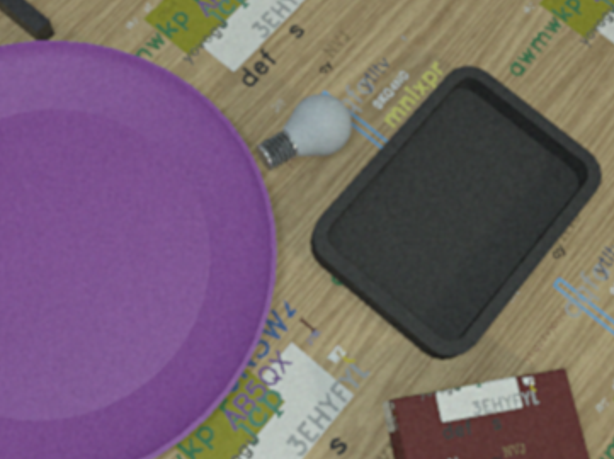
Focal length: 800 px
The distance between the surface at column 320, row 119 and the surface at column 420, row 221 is 3.1 inches.
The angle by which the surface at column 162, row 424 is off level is 24 degrees.
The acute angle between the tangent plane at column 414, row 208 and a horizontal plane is 0 degrees.
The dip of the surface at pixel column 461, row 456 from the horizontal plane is 0 degrees.
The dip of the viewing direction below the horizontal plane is 72 degrees.
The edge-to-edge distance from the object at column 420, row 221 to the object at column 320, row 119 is 0.6 inches.
